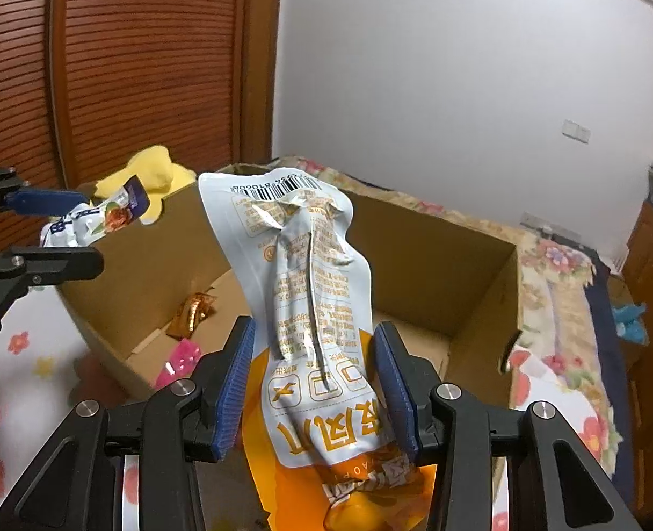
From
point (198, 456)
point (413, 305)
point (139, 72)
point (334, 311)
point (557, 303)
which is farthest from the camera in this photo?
point (557, 303)

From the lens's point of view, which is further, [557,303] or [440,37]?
[440,37]

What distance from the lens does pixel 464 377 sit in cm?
22.6

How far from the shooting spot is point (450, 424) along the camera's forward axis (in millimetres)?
68

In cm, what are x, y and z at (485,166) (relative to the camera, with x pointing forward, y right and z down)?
(168.7, 91.9, -55.2)

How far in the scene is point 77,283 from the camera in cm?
20.4

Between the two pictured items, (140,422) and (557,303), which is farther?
(557,303)

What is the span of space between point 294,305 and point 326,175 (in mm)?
1266

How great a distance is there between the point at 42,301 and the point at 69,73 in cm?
62.9

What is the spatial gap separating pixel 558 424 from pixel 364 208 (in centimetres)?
26.0

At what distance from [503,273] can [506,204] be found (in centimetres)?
178.3

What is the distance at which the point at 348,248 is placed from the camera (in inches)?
4.95

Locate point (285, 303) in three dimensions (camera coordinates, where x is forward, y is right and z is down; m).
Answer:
(0.106, -0.013, 0.012)

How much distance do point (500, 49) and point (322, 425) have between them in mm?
1915

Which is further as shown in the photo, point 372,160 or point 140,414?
point 372,160

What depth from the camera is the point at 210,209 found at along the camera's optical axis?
128 mm

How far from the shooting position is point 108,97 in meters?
0.665

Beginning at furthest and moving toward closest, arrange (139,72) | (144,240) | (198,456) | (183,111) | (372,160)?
(372,160)
(183,111)
(139,72)
(144,240)
(198,456)

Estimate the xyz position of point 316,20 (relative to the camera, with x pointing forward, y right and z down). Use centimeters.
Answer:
(165.6, -4.9, -151.9)

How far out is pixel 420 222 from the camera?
282mm

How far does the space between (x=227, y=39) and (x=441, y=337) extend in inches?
45.74

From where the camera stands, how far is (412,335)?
32.5 centimetres

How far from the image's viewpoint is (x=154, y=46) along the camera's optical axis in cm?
71.1
